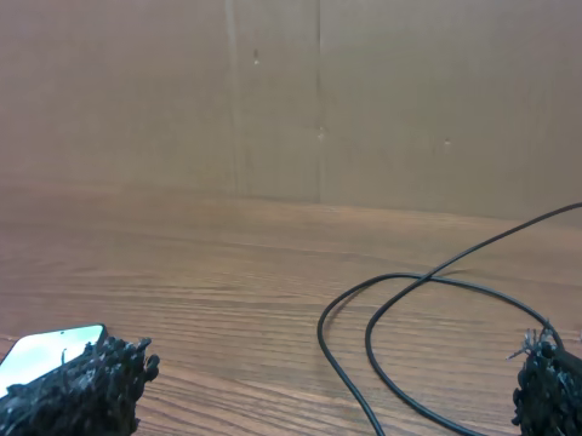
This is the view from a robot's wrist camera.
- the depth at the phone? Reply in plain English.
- The phone has a depth from the camera of 33.6 centimeters.
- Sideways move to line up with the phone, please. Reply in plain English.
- Taken left-right from the claw, the phone is located 26.2 centimeters left.
